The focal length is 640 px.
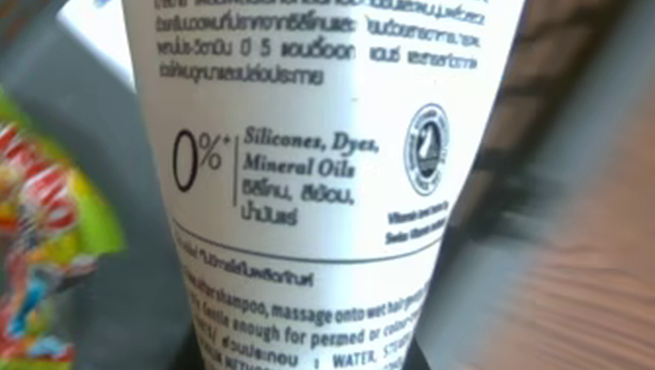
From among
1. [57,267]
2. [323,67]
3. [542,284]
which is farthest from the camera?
[542,284]

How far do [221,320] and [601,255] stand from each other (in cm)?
49.5

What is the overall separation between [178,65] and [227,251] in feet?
0.06

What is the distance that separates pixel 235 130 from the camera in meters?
0.06

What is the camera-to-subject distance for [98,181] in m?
0.41

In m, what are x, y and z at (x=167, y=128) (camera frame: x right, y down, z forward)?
(-0.017, -0.006, 0.065)

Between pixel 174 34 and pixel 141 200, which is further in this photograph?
pixel 141 200

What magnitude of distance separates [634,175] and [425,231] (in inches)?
20.06

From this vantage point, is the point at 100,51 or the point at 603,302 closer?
the point at 100,51

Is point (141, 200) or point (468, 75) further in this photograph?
point (141, 200)

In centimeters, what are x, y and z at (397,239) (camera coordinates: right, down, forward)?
(0.7, 0.5, 6.3)

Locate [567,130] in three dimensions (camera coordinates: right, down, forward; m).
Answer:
(0.077, -0.018, 0.207)

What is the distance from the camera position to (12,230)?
1.253 feet

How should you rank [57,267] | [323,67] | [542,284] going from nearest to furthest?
[323,67] → [57,267] → [542,284]

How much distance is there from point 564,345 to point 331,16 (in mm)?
492

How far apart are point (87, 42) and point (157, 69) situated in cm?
38.8

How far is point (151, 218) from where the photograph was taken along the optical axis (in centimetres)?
42.1

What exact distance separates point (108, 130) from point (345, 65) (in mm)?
390

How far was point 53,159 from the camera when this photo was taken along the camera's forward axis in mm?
383

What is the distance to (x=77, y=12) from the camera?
41.1cm

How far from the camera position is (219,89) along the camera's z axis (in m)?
0.06

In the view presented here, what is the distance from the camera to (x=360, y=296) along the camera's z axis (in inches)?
2.46

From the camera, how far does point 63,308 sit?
0.40 metres
